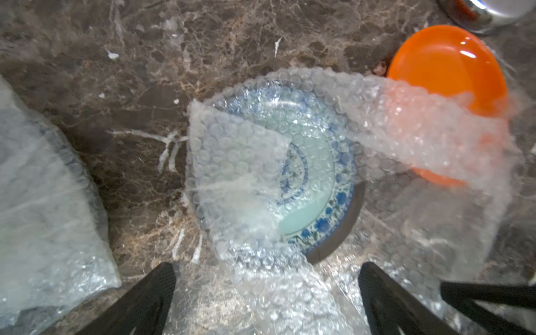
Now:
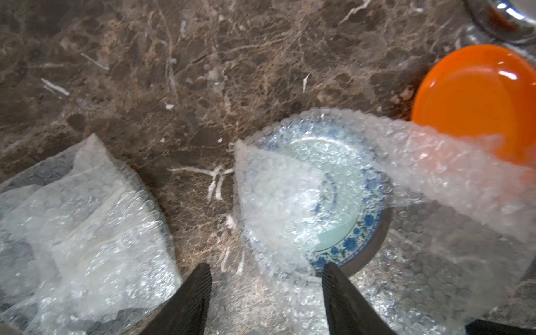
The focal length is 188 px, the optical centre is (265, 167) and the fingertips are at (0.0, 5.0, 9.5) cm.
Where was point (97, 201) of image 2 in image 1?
out of view
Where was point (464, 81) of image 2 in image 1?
[431, 57]
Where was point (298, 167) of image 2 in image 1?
[264, 134]
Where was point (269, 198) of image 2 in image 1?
[230, 171]
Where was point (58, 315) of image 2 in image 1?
out of view
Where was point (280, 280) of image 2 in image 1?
[244, 268]
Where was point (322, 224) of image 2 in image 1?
[292, 202]
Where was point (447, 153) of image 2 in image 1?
[421, 105]
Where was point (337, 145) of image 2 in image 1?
[308, 114]
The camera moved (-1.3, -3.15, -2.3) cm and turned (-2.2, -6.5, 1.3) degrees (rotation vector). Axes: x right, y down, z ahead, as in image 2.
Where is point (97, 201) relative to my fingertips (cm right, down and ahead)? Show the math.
Match in image 1: out of view, so can't triangulate
Depth ~ 15.5 cm
Right of the camera ~ -13.9 cm
Down from the camera ~ 2.6 cm
Offset = (right, down, depth) - fingertips = (-13.9, 2.6, 15.5) - (0.0, 5.0, 9.5) = (-13.9, -2.4, 6.0) cm
Between the fingers? no
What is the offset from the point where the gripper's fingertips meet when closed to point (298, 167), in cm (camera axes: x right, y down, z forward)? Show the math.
Match in image 1: (264, 134)
Lens distortion: small
Corrected for the turn = (264, 134) rotated by (2.2, 6.5, -1.3) degrees = (285, 126)
Parallax in y = 126 - 167 = -41 px
Pixels from centre = 126 - 167 = -41 px
Depth = (focal length * move down - pixels from centre * move ahead) / parallax = (188 * (-3.15) - (-41) * (-2.3)) / (-41) = (-592.2 - 94.3) / (-41) = -686.5 / (-41) = 16.7 cm
Right of the camera = (x - centre x) * depth / focal length = (298 - 265) * 16.7 / 188 = 2.9 cm
Down from the camera = (y - centre y) * depth / focal length = (167 - 167) * 16.7 / 188 = 0.0 cm
Offset = (right, down, depth) - fingertips = (2.9, 0.0, 16.7) - (0.0, 5.0, 9.5) = (2.9, -5.0, 7.2) cm
Between the fingers? no
